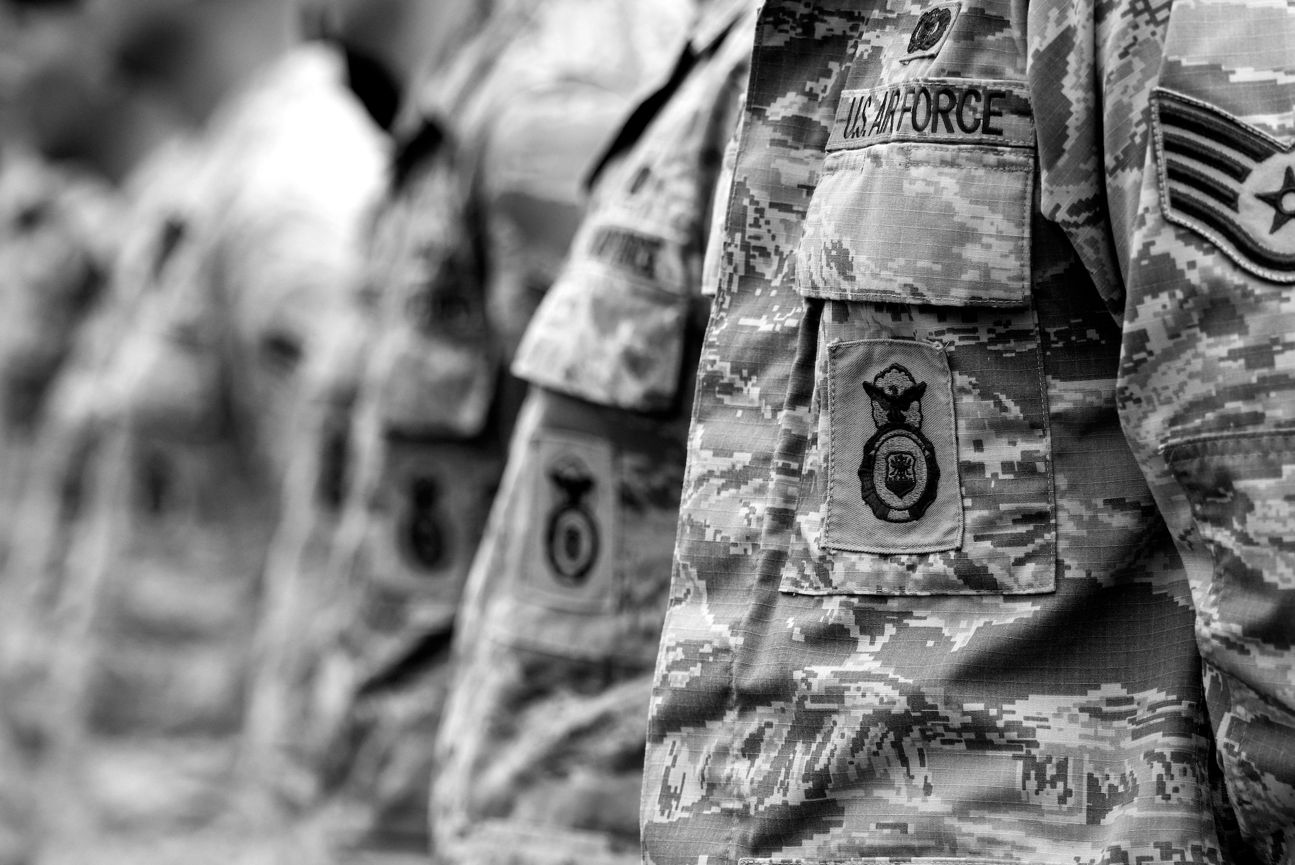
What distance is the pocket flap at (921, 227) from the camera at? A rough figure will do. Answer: The camera sees the pocket flap at (921, 227) at a depth of 1.05 metres.
